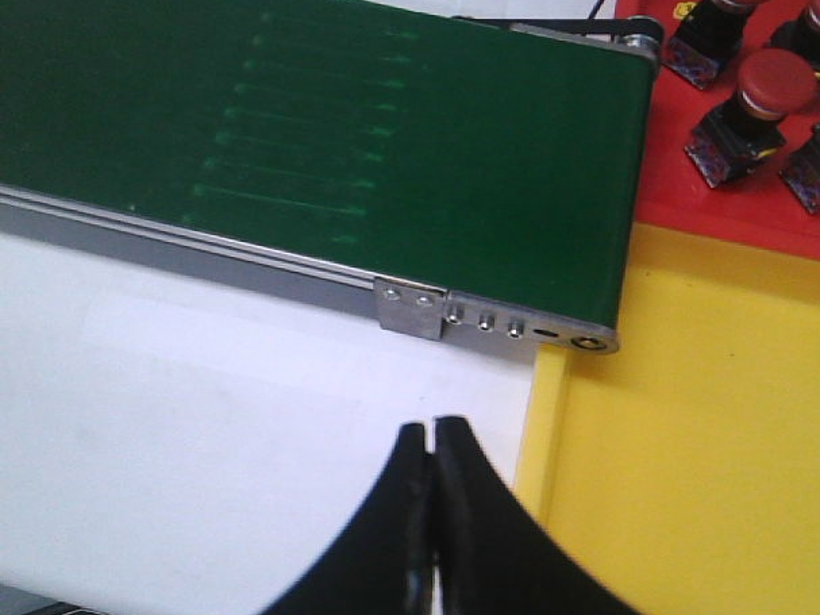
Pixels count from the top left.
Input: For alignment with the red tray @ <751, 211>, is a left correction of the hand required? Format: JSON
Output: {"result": false}
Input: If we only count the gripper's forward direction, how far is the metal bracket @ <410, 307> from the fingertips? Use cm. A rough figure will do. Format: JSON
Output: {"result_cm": 20}
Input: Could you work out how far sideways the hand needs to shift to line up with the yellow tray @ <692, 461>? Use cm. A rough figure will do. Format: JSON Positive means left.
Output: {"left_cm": -13}
